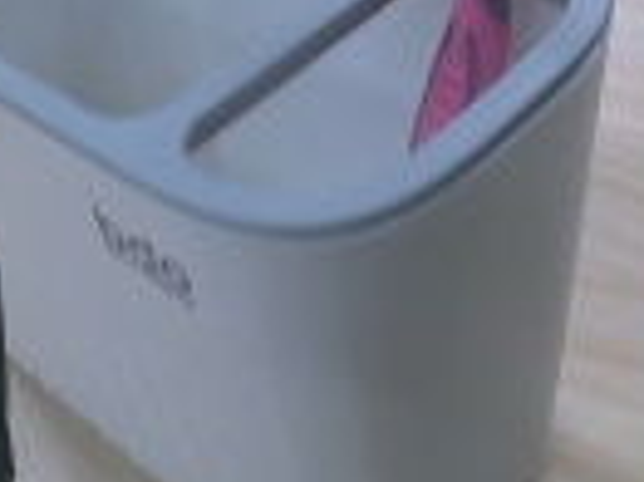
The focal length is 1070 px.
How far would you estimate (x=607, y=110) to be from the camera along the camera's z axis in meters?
0.32

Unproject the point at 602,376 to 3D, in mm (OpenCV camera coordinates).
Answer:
(64, 31, 251)

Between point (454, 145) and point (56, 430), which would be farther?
point (56, 430)

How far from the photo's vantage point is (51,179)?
6.34 inches

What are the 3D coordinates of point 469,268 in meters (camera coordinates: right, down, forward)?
(0.020, 0.004, 0.151)

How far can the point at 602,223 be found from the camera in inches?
11.29

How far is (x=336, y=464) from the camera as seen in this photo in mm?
168

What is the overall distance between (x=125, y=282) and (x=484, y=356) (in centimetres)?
5.8

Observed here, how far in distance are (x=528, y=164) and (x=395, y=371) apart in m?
0.04

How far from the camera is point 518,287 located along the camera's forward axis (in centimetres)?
16.8

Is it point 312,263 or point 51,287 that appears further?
point 51,287

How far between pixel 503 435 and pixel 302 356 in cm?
6.4

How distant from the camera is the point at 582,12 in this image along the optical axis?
15.3 cm

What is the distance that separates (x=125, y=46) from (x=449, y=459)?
121 millimetres

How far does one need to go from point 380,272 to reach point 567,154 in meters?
0.04

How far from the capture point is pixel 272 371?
152 millimetres

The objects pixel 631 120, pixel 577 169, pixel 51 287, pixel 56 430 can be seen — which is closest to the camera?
pixel 577 169

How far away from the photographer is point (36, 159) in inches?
6.32

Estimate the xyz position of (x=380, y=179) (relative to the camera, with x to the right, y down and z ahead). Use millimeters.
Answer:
(7, -8, 134)

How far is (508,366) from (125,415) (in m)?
0.08

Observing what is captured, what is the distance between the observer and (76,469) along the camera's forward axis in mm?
244

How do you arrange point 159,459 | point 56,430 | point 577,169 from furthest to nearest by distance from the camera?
1. point 56,430
2. point 159,459
3. point 577,169

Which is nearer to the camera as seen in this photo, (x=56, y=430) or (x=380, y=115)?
(x=380, y=115)
